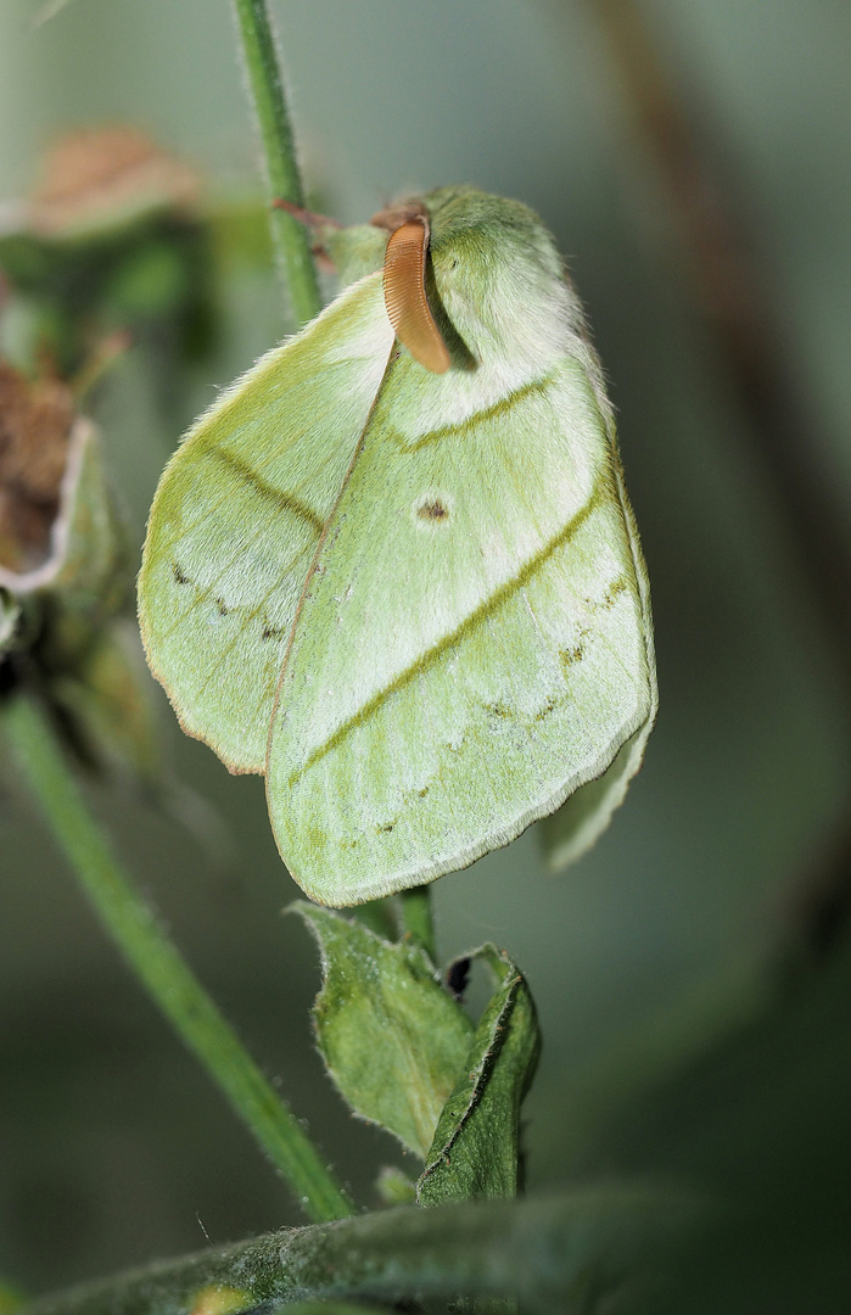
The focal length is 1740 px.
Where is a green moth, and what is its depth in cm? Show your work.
Location: (413, 561)
Edges: (387, 893), (444, 188)
Size in the image = √((444 − 387)² + (893 − 188)²) = 707 px
True size ≈ 3.5 cm
Depth = focal length × true size / size in the image = 1740 × 3.5 / 707 = 8.6 cm
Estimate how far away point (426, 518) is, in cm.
8.9
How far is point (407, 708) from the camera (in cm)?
8.7
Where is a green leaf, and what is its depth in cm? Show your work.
Location: (386, 1028)
Edges: (339, 915), (430, 1143)
Size in the image = √((430 − 339)² + (1143 − 915)²) = 245 px
True size ≈ 1.2 cm
Depth = focal length × true size / size in the image = 1740 × 1.2 / 245 = 8.5 cm
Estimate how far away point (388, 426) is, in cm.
8.9
